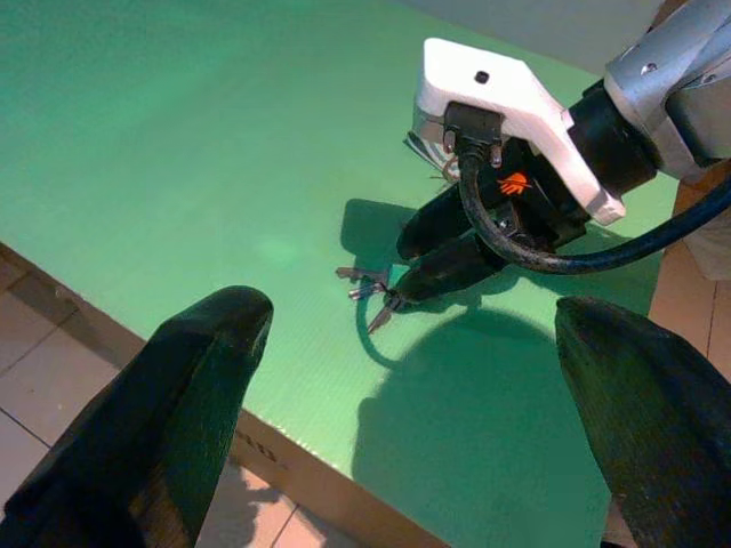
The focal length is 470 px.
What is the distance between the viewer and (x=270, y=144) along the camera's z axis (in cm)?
33.6

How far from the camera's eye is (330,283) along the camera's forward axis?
10.68 inches

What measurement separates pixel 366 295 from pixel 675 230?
0.525 ft

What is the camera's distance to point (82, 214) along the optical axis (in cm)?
28.2

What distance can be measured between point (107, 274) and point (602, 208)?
252mm

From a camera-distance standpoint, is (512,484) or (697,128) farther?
(512,484)

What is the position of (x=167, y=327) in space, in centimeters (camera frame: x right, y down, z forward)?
(-3.4, 0.9, 7.8)

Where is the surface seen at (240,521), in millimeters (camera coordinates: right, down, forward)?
(-191, 367, 690)

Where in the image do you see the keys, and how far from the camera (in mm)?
(371, 289), 272 mm

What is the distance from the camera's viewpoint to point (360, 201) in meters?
0.312

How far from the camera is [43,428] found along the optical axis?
718 millimetres

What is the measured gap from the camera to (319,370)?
241mm

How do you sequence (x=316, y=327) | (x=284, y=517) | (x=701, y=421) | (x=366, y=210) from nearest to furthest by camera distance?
(x=701, y=421) < (x=316, y=327) < (x=366, y=210) < (x=284, y=517)

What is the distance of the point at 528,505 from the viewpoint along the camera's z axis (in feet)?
0.704

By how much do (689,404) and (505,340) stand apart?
202 millimetres

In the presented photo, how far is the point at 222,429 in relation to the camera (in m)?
0.082

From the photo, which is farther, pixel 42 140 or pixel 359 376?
pixel 42 140

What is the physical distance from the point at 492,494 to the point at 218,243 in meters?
0.202
